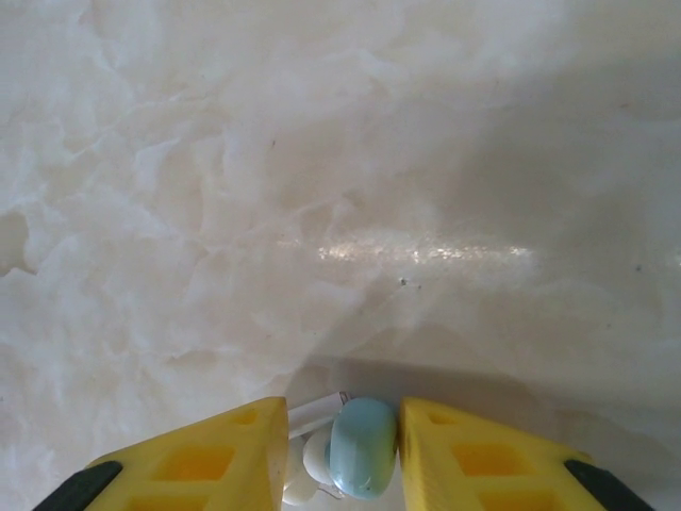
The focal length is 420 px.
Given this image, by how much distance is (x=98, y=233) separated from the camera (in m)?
0.145

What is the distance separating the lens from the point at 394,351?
0.096 m

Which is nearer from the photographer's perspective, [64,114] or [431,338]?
[431,338]

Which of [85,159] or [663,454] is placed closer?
[663,454]

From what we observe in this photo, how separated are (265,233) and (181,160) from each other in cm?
3.8

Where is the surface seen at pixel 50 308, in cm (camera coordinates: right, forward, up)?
(-11.4, 16.3, -1.9)

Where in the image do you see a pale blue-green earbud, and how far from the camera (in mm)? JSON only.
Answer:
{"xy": [362, 462], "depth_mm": 87}

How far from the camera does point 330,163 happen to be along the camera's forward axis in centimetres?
10.1

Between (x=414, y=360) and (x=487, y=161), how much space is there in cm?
4.6

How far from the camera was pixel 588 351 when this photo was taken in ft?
0.256

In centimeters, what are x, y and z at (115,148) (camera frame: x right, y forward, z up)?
(-7.5, 13.8, 3.7)

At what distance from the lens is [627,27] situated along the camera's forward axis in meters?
0.072

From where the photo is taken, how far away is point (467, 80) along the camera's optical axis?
0.085m

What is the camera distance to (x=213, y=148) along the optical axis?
0.118m

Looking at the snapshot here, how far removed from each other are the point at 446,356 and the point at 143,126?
11.3cm

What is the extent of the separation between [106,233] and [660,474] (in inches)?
6.33

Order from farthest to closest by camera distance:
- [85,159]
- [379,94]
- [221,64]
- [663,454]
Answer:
[85,159] → [221,64] → [379,94] → [663,454]

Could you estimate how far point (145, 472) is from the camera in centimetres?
6.1
